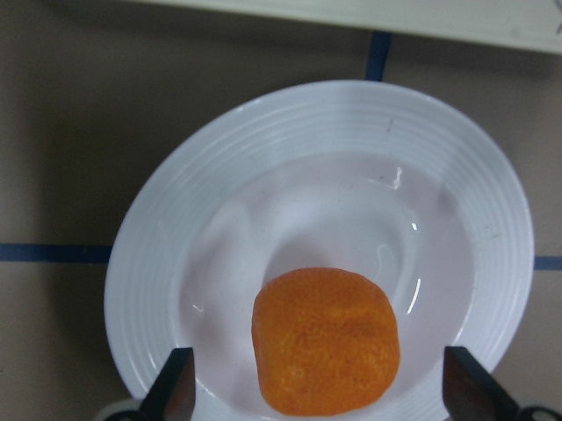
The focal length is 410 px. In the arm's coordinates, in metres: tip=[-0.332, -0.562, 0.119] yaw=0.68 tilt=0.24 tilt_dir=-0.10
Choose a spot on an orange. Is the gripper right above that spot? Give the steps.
Orange: pixel (325, 331)
Where the gripper would land: (288, 291)
Offset right in the image ≈ 0.016 m
Offset up in the image ≈ -0.015 m
Image right, in the arm's axes = (cos(yaw), sin(yaw)) = (cos(0.68), sin(0.68)) = (0.778, 0.629)
Image up, in the arm's axes = (-sin(yaw), cos(yaw)) = (-0.629, 0.778)
Move = offset right × image right + offset up × image up = 0.016 × (0.778, 0.629) + (-0.015) × (-0.629, 0.778) = (0.022, -0.002) m
Goal = tip + move = (-0.332, -0.562) + (0.022, -0.002) = (-0.310, -0.564) m
Distance to move = √(0.022² + (-0.002)²) = 0.022 m
Lined up (within 0.02 m)? 0.022 ≥ 0.02, so no
